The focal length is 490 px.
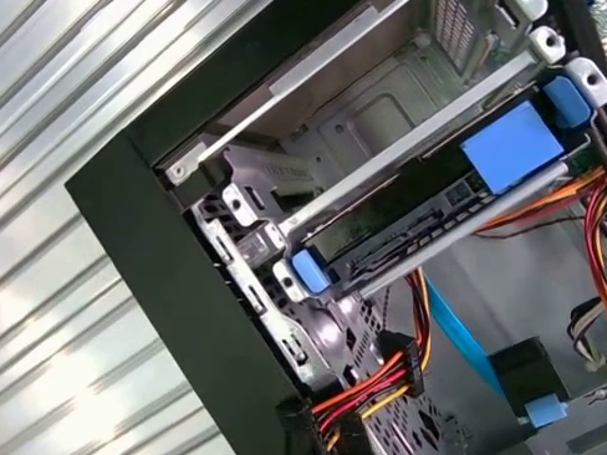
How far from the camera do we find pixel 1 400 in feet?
1.39

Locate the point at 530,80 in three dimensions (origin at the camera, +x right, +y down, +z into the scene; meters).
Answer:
(0.078, -0.050, 0.169)

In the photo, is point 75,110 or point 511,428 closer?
point 511,428

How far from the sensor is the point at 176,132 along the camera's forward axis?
0.576 ft

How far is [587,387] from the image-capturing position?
0.26 meters

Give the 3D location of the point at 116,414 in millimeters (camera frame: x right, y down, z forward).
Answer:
(-153, 153, 396)

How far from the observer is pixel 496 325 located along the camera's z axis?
0.32m

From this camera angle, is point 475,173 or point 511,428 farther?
point 511,428

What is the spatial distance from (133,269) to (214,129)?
61 mm

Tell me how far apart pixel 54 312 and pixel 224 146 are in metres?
0.30

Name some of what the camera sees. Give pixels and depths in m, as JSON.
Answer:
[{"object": "disk", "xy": [430, 210], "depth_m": 0.179}]

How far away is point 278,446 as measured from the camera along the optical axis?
0.18m

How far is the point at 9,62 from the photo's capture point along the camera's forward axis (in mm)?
387

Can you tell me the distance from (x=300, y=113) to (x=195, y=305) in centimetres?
15.5

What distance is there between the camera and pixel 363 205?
7.22 inches

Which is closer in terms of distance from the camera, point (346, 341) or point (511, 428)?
point (346, 341)

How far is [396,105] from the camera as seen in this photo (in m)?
0.32

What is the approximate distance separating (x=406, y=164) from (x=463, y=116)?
2.6 centimetres
